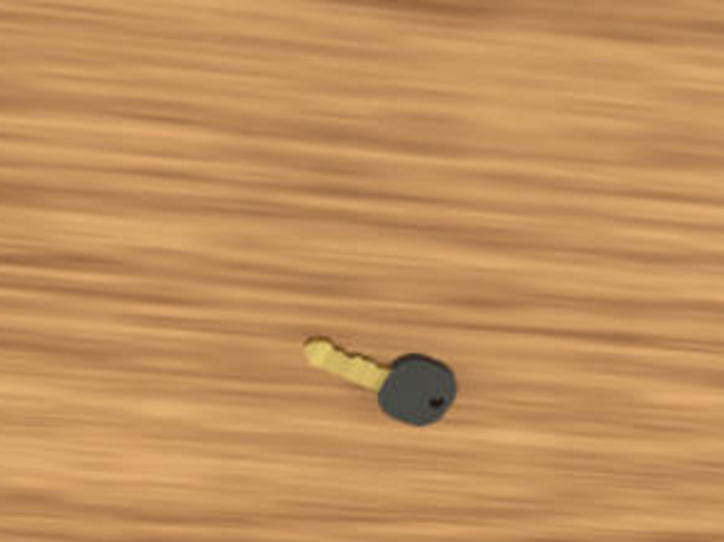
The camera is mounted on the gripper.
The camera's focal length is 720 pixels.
What's the distance to the key at pixel <393, 381> from the camera position?
185 millimetres
Does the point at <509, 167> lie beyond 340 millimetres of the camera? Return a boolean.
false
Measure the key at pixel <393, 381> to the point at <509, 167>, straight line.
61 millimetres
